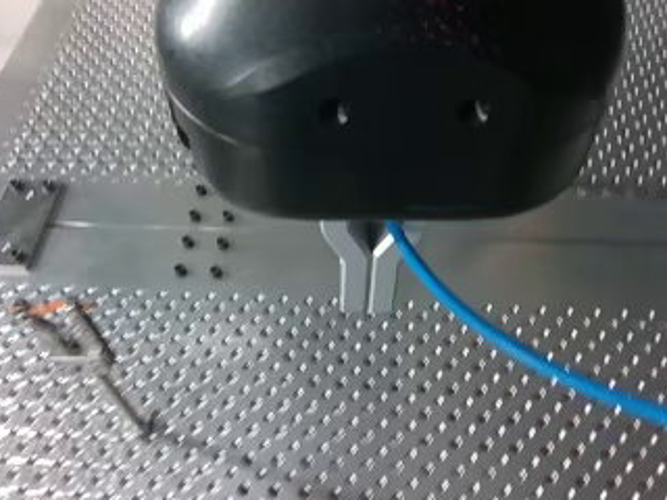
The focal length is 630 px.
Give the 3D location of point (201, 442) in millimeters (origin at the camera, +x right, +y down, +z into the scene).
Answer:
(-92, 134, 435)

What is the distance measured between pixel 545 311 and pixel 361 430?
6.69 inches

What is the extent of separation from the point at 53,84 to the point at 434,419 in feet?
1.730

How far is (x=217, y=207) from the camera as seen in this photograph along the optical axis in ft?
1.853

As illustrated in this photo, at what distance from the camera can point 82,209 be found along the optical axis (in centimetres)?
56.8

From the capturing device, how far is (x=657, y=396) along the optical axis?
44.6 centimetres

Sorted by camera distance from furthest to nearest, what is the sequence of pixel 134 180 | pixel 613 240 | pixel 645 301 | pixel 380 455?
pixel 134 180
pixel 613 240
pixel 645 301
pixel 380 455

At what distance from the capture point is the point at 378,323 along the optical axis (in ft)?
1.596

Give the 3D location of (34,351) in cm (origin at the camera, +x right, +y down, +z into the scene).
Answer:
(-23.1, 7.8, 48.3)

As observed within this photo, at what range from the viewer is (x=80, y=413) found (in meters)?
0.451

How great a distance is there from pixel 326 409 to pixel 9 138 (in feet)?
1.402

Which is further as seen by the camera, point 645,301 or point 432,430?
point 645,301

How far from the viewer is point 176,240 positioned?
0.543m

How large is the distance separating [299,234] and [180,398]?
0.561 ft

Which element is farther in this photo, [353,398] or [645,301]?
[645,301]

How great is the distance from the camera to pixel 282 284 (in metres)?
0.512

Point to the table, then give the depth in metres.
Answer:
(236,415), 0.446 metres

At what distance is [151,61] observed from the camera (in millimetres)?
694
